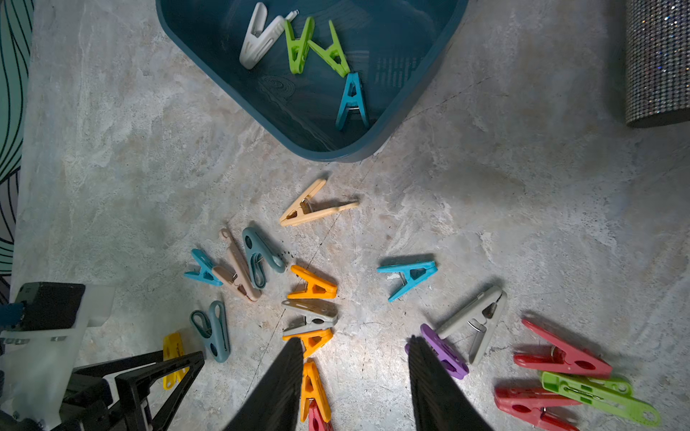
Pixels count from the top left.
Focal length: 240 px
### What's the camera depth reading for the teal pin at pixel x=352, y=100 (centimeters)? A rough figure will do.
22cm

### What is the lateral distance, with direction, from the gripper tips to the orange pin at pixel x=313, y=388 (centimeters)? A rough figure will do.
Left by 3cm

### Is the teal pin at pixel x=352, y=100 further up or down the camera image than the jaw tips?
Up

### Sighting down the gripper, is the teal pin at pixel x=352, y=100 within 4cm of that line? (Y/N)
N

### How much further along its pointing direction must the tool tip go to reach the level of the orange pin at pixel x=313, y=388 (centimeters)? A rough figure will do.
7cm

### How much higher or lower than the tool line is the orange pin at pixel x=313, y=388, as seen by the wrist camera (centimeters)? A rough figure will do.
Down by 15cm

